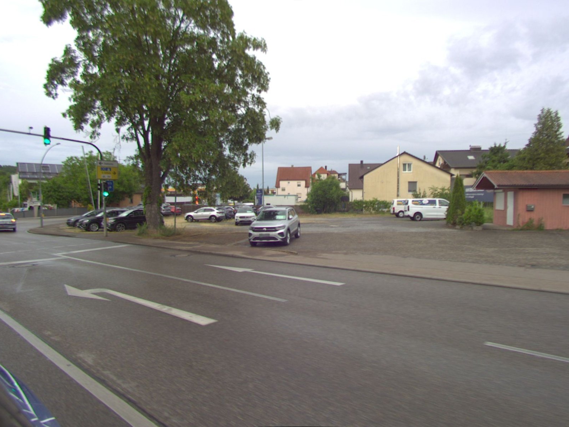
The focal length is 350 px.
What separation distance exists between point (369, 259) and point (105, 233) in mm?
19522

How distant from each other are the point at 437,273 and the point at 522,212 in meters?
14.9

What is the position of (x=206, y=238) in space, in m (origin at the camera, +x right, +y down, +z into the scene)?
(-4.12, 1.32, 19.08)

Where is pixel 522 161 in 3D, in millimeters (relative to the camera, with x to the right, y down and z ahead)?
(31539, -6673, 45578)

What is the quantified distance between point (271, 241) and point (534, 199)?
1497 cm

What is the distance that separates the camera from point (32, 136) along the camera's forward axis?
18.4 meters

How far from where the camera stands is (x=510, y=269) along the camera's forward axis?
8407 millimetres

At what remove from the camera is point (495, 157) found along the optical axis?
58.3m

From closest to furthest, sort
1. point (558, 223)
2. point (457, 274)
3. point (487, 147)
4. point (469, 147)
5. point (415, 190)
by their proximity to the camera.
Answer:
point (457, 274) < point (558, 223) < point (415, 190) < point (487, 147) < point (469, 147)

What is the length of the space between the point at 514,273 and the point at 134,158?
21.1 metres

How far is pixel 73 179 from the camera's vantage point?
6128 centimetres

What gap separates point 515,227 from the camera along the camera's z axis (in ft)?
62.5

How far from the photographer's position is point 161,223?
21288 millimetres

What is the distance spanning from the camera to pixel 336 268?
30.6 ft

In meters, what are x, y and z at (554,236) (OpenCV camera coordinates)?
(12.31, 1.00, 15.64)

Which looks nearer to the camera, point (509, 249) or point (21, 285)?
point (21, 285)

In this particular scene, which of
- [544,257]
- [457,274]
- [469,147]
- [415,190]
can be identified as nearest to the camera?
[457,274]

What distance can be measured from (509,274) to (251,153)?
1647 cm

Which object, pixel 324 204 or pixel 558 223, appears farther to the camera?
pixel 324 204

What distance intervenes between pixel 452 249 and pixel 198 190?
17.2 metres

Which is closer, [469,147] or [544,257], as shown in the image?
[544,257]

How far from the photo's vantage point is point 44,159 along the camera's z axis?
50.6 meters

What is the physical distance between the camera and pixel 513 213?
65.4 feet
